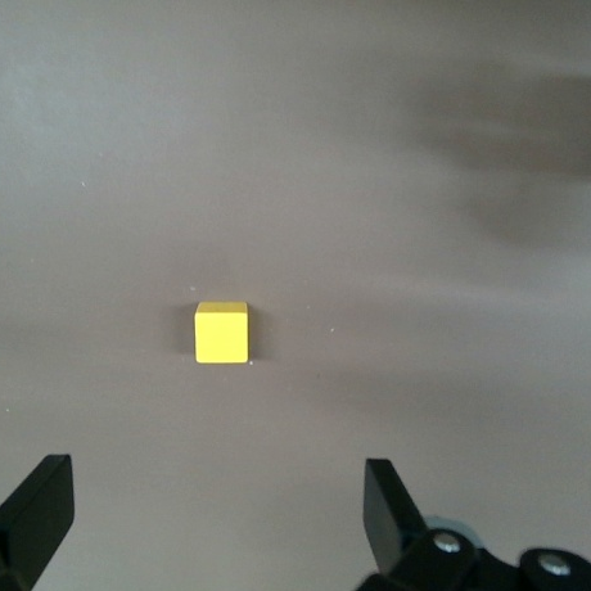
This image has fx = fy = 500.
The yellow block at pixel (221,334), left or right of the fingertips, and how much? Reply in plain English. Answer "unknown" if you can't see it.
19 millimeters to the left to line up with the yellow block at pixel (221,334).
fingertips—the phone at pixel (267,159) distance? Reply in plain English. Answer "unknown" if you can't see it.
unknown
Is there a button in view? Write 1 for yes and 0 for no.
0
